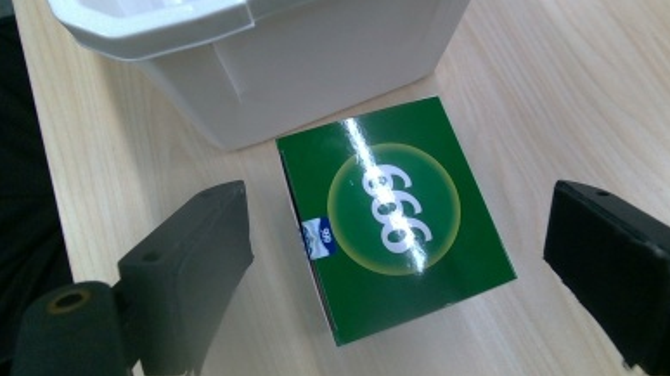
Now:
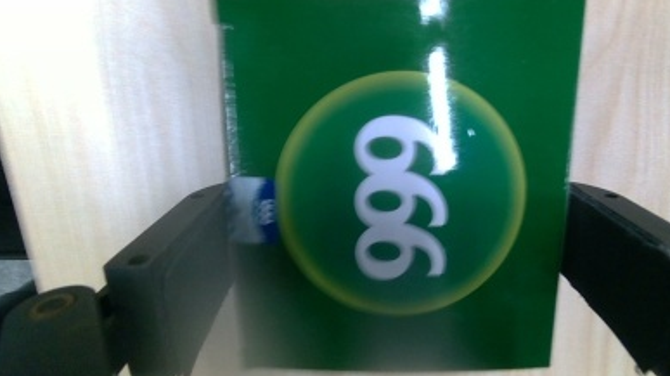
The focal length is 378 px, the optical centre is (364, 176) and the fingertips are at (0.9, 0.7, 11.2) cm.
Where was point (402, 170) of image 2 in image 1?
[390, 190]
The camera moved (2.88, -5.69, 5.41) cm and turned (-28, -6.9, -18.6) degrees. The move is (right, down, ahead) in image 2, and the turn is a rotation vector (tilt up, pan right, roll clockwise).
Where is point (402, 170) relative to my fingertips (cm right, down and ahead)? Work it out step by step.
In image 1: (390, 190)
Lens distortion: small
With the camera's turn undone = (390, 190) rotated by (28, 6.9, 18.6) degrees = (468, 12)
Parallax in y = 12 - 170 = -158 px
Pixels from centre = 12 - 176 = -164 px
Depth = (focal length * move down - pixels from centre * move ahead) / parallax = (378 * (-5.69) - (-164) * 5.41) / (-158) = (-2150.82 - (-887.24)) / (-158) = -1263.58 / (-158) = 8.0 cm
Right of the camera = (x - centre x) * depth / focal length = (402 - 364) * 8.0 / 378 = 0.8 cm
Down from the camera = (y - centre y) * depth / focal length = (170 - 176) * 8.0 / 378 = -0.1 cm
Offset = (right, down, depth) - fingertips = (0.8, -0.1, 8.0) - (0.9, 0.7, 11.2) = (-0.1, -0.8, -3.2) cm
Is that point where the fingertips would close? maybe
